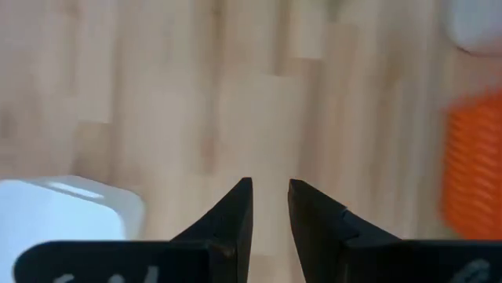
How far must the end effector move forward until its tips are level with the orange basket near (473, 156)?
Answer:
Approx. 17.1 centimeters.
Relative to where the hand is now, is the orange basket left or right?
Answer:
My answer: right.
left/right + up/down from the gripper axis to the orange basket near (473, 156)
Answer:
Go 24.5 centimeters right and 6.1 centimeters down.
